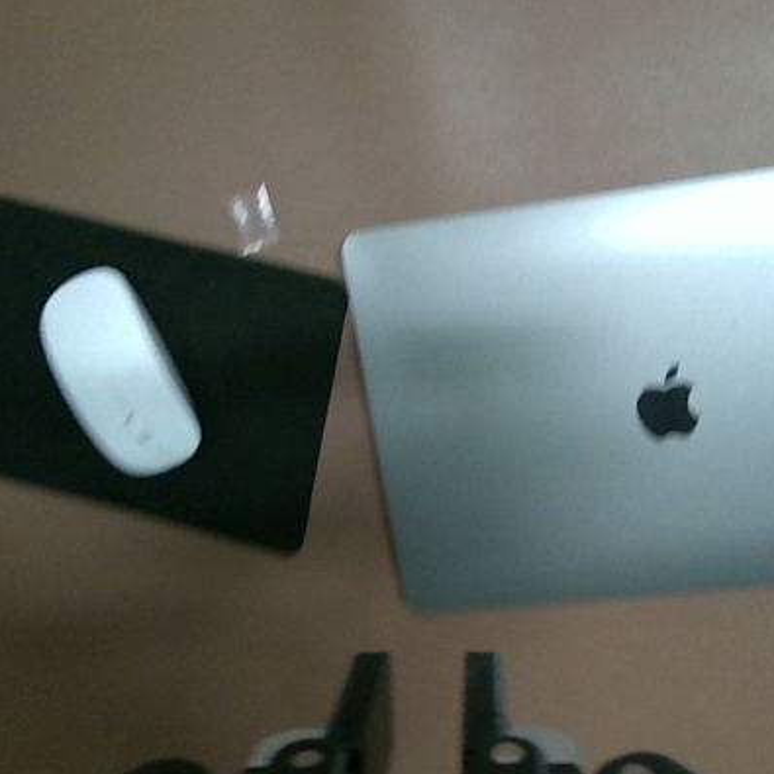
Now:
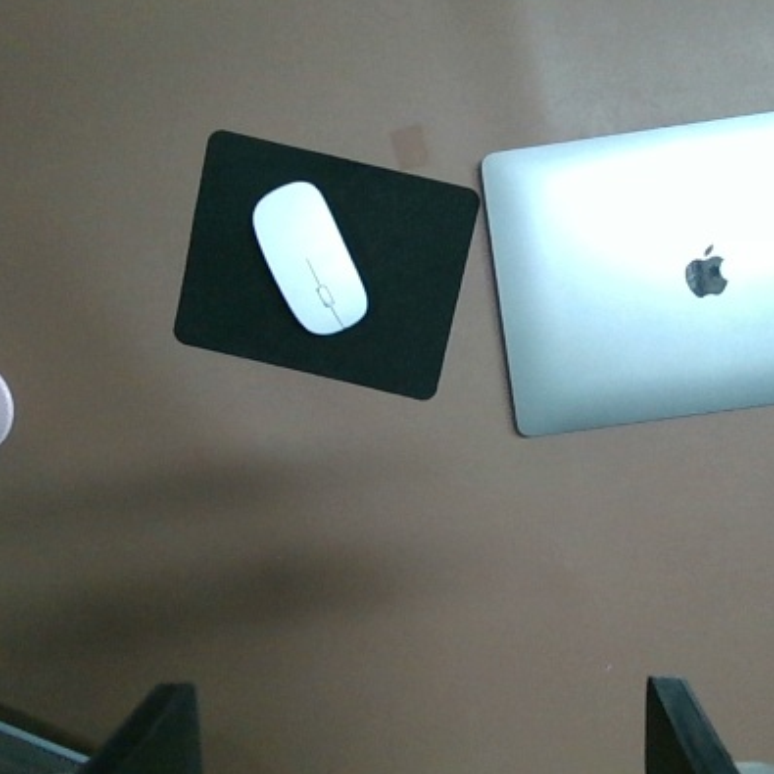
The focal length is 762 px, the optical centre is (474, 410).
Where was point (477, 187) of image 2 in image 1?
[340, 279]
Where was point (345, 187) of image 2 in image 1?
[166, 275]
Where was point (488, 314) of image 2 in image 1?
[366, 451]
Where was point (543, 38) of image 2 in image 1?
[430, 60]
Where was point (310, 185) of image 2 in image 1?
[118, 273]
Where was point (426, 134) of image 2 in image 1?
[269, 201]
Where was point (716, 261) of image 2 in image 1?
[682, 390]
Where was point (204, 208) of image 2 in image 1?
out of view
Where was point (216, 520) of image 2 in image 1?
[37, 690]
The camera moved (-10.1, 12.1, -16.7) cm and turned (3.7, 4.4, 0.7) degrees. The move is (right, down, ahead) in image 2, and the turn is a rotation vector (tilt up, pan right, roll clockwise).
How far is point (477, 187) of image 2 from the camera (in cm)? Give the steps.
Match in image 1: (340, 279)
Lens distortion: small
Without the rotation = (340, 279) rotated by (-3.7, -4.4, -0.7) degrees = (279, 329)
Shift in x = 279 - 477 = -198 px
Pixels from centre = 279 - 474 = -195 px
Depth = (focal length · move right - pixels from centre · move ahead) / shift = (762 · (-10.1) - (-195) · (-16.7)) / (-198) = (-7696.2 - 3256.5) / (-198) = -10952.7 / (-198) = 55.3 cm
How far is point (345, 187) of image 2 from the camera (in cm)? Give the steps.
Match in image 1: (166, 275)
Lens distortion: small
Without the rotation = (166, 275) rotated by (-3.7, -4.4, -0.7) degrees = (97, 326)
Shift in x = 97 - 345 = -248 px
Pixels from centre = 97 - 474 = -377 px
Depth = (focal length · move right - pixels from centre · move ahead) / shift = (762 · (-10.1) - (-377) · (-16.7)) / (-248) = (-7696.2 - 6295.9) / (-248) = -13992.1 / (-248) = 56.4 cm
